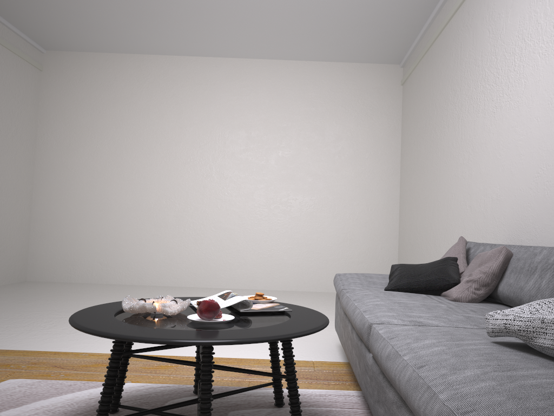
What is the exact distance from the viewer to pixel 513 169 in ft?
10.6

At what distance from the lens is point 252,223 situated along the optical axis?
6614mm

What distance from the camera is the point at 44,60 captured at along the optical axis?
672 centimetres

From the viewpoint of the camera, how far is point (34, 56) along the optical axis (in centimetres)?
652

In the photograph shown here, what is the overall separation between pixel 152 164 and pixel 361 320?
5.26 metres

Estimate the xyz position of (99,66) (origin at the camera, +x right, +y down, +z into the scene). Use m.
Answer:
(-2.75, -1.98, 6.72)

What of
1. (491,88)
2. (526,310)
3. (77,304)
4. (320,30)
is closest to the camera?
(526,310)

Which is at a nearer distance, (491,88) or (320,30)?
(491,88)

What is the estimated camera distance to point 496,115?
3.53 m

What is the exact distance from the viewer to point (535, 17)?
2.99m

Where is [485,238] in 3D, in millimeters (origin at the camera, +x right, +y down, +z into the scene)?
(1438, 225, 3650)

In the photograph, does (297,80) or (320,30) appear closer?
(320,30)

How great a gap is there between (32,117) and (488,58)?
19.1ft

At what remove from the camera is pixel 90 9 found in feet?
17.7

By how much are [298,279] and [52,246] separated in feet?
11.2

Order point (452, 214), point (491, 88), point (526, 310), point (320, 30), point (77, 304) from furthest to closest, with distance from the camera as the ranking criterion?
point (320, 30), point (77, 304), point (452, 214), point (491, 88), point (526, 310)

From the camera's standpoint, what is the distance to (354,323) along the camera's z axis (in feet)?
7.12

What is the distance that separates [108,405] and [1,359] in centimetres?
151

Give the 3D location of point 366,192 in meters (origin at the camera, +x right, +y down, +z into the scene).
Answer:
(0.98, -0.22, 6.65)

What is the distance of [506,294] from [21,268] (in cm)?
623

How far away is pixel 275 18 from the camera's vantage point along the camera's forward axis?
5449 millimetres

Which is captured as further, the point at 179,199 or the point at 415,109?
the point at 179,199

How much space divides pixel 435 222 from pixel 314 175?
219cm
